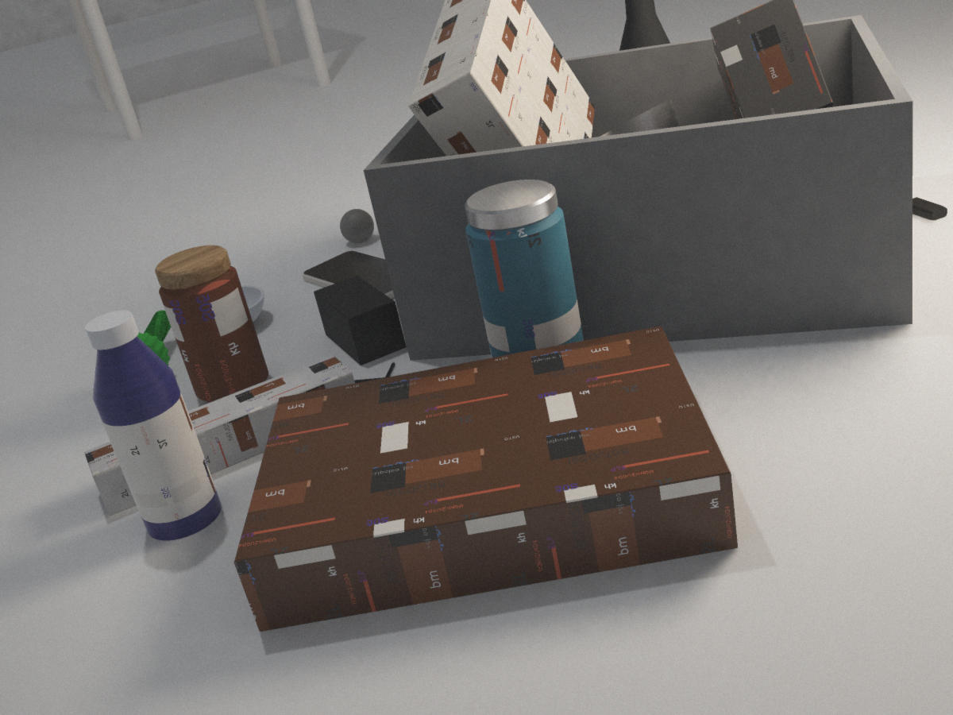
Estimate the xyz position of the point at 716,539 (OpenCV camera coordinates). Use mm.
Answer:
(136, 103, 584)

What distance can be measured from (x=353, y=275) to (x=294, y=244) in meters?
0.180

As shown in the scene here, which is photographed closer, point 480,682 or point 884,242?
point 480,682

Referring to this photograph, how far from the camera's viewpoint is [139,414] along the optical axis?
662mm

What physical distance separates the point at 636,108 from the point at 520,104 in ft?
0.719

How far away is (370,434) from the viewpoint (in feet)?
2.215

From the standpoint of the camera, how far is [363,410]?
0.707m

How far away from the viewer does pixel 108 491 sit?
2.434ft

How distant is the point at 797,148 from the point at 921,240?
240mm

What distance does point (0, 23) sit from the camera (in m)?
3.779

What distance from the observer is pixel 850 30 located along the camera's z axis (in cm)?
95.6

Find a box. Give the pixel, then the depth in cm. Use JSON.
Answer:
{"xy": [769, 62], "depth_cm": 81.5}

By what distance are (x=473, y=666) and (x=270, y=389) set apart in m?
0.330

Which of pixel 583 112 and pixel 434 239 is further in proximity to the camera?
pixel 583 112

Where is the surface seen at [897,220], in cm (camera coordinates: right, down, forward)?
(30.2, -9.8, 74.2)

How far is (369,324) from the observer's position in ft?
2.894

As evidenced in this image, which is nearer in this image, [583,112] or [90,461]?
[90,461]

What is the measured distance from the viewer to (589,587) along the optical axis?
58.3cm
